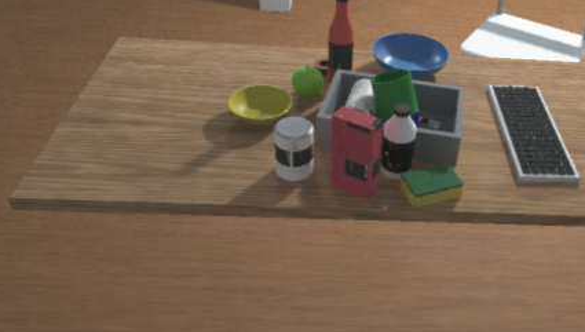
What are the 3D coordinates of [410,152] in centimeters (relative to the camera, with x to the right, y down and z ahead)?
(23.4, -2.7, 121.4)

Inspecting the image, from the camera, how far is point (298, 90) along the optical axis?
1457 millimetres

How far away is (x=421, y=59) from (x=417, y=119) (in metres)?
0.31

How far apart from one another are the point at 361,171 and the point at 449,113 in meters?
0.36

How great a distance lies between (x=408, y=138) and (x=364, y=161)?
0.349 feet

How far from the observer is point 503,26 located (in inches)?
97.45

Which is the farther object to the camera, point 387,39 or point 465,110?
point 387,39

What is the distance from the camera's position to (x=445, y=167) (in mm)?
1221

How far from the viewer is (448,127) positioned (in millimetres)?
1378

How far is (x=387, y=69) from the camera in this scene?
1.51 m

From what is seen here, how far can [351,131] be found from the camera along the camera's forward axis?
1126 millimetres

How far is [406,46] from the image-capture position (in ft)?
5.36

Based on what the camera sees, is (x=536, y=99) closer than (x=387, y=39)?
Yes

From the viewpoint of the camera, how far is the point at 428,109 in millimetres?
1423

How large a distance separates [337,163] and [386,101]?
0.632 ft

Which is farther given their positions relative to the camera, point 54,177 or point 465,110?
point 465,110

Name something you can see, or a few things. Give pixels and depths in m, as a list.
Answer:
- can (293, 148): 1.193 m
- box (355, 152): 1.149 m
- mug (392, 92): 1.271 m
- bottle (398, 143): 1.192 m

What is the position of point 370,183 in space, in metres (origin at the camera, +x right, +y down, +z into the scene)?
(0.150, 0.034, 1.182)
